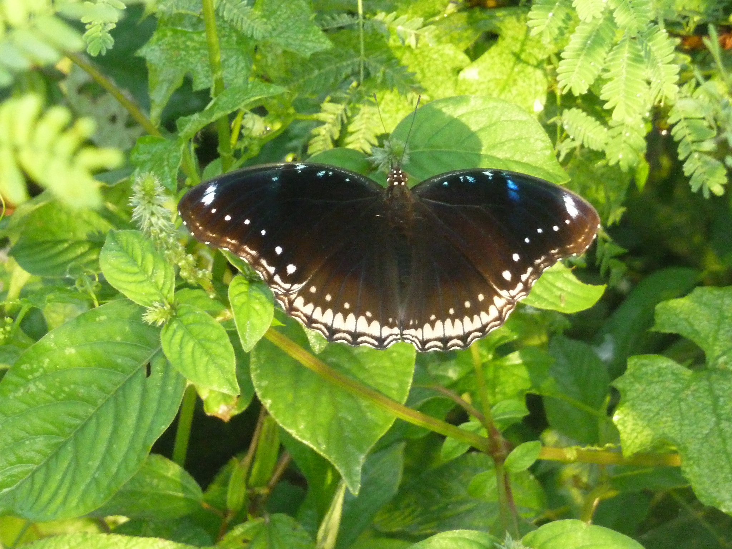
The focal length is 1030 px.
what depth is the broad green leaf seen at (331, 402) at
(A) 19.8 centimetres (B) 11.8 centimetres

(A)

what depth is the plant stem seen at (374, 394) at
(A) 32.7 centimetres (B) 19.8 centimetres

(B)

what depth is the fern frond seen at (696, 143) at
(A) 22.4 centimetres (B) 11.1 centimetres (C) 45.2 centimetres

(A)

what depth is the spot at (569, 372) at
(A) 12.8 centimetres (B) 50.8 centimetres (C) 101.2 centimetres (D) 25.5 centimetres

(D)

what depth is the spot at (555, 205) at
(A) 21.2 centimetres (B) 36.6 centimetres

(A)

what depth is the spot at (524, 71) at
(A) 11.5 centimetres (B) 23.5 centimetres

(B)

